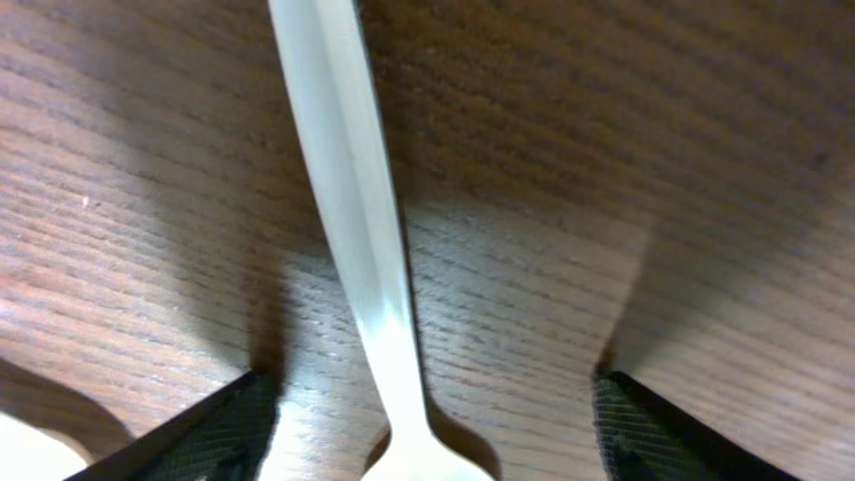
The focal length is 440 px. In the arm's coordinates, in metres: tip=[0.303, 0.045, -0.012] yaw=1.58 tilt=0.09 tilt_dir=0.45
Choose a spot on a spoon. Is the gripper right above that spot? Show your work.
Spoon: at (315, 26)
Spot straight below the gripper: (427, 393)
Offset right in the image ≈ -0.015 m
Offset up in the image ≈ 0.072 m
Image right, in the arm's axes = (cos(yaw), sin(yaw)) = (cos(1.58), sin(1.58)) = (-0.009, 1.000)
Image up, in the arm's axes = (-sin(yaw), cos(yaw)) = (-1.000, -0.009)
Move = offset right × image right + offset up × image up = -0.015 × (-0.009, 1.000) + 0.072 × (-1.000, -0.009) = (-0.072, -0.016) m
New position = tip + move = (0.303, 0.045) + (-0.072, -0.016) = (0.231, 0.029) m
Distance to move = √((-0.072)² + (-0.016)²) = 0.074 m
Lined up (within 0.02 m)? 0.074 ≥ 0.02, so no
